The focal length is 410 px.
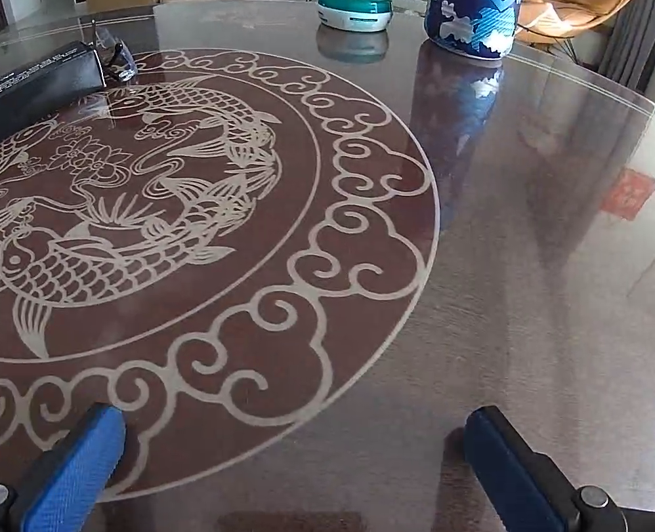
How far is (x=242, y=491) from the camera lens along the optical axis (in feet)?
0.317

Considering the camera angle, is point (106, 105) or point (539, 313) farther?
point (106, 105)

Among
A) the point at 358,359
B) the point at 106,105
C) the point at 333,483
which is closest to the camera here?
the point at 333,483

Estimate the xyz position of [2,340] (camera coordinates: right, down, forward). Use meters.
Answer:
(-0.124, 0.027, 0.116)

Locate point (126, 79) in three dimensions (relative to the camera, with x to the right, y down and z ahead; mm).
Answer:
(-141, -138, 243)

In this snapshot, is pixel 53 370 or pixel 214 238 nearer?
pixel 53 370

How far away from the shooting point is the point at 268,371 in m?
0.121

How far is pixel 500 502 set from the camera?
0.269 ft

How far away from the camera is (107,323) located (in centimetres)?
12.6

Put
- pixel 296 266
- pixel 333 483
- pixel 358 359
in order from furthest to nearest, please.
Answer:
pixel 296 266, pixel 358 359, pixel 333 483

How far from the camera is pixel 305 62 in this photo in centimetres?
27.3

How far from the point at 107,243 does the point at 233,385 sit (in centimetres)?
8.5

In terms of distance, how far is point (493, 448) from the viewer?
9.1 cm

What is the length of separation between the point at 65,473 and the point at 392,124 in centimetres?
22.0

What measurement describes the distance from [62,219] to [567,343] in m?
0.223

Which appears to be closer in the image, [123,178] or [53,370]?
[53,370]

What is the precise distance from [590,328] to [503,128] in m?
0.147

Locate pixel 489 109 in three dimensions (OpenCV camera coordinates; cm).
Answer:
(11.3, -10.8, 24.8)

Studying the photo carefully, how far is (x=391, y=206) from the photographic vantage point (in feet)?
0.568

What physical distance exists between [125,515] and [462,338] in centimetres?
12.1

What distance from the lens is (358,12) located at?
1.027ft

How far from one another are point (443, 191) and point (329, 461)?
13.1 centimetres

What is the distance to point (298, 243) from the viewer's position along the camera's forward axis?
6.11 inches
